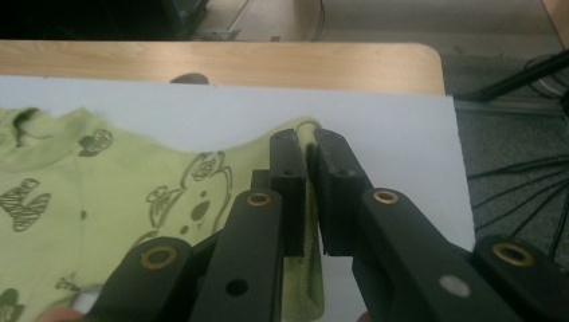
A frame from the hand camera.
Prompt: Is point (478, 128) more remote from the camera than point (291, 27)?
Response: No

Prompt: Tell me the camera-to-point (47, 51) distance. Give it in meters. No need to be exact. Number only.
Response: 0.40

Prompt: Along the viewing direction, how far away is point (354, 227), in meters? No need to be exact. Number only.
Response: 0.08

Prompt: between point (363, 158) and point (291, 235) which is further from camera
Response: point (363, 158)

